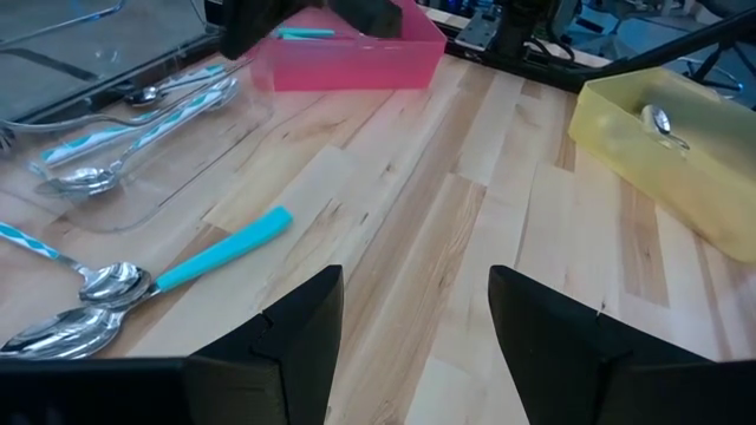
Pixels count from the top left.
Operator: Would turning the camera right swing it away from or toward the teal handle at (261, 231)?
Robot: away from
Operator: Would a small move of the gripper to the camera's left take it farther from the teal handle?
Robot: no
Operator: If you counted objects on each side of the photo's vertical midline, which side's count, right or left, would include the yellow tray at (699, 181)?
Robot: right
